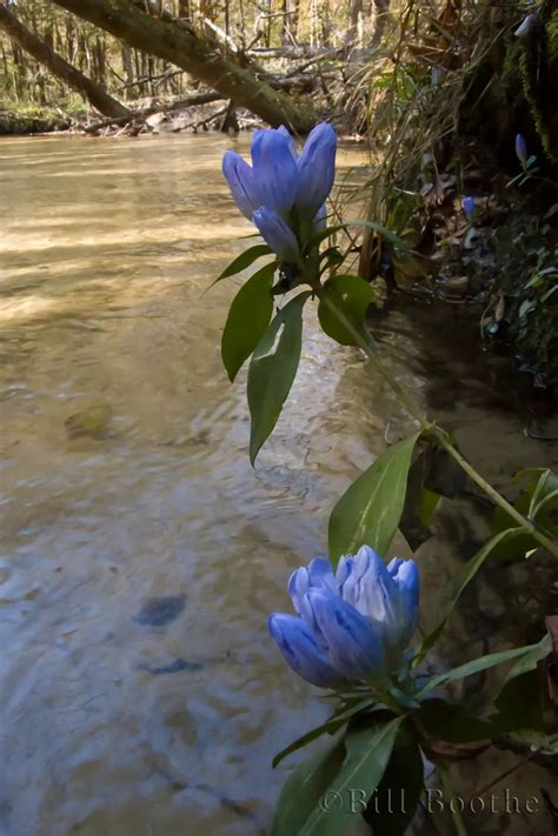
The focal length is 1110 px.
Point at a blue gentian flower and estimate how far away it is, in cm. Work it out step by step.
Position in the image: (350, 620)
Endpoints: (286, 661), (418, 574)
Size in pixels = sqrt((418 - 286)^2 + (661 - 574)^2) = 158 px
Actual size: about 5.1 cm
Depth = focal length * actual size / size in pixels = 1110 * 5.1 / 158 = 35.8 cm
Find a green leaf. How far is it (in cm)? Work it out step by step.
Position in the image: (274, 370)
Endpoints: (251, 462), (299, 294)
Size in pixels = sqrt((299 - 251)^2 + (462 - 294)^2) = 175 px
Actual size: about 6.6 cm
Depth = focal length * actual size / size in pixels = 1110 * 6.6 / 175 = 41.9 cm
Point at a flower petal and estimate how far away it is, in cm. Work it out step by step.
Position in the image: (347, 636)
Endpoints: (314, 589), (376, 679)
Size in pixels = sqrt((376 - 314)^2 + (679 - 589)^2) = 109 px
Actual size: about 3.4 cm
Depth = focal length * actual size / size in pixels = 1110 * 3.4 / 109 = 34.6 cm
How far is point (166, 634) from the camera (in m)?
0.526
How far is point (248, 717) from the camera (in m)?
0.475
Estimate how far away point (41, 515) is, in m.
0.632
